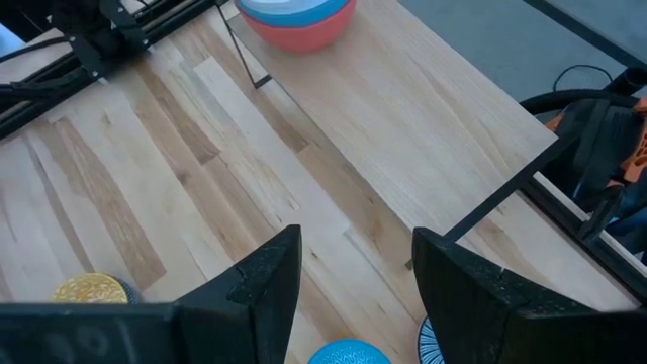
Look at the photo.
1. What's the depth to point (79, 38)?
56.7 cm.
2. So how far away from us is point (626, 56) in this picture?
147.0 cm.
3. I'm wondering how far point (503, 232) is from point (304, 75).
35.8 cm.
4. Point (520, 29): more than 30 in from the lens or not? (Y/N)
Y.
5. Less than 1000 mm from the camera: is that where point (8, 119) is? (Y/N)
Y.
